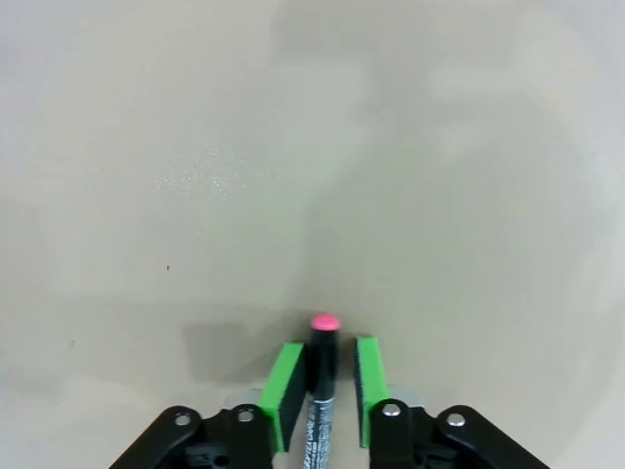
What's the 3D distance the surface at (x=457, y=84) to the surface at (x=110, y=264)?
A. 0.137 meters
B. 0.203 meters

A. 0.137 meters

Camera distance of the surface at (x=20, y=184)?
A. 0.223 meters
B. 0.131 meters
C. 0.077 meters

B. 0.131 meters

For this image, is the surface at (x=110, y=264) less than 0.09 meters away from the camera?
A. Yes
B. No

B. No

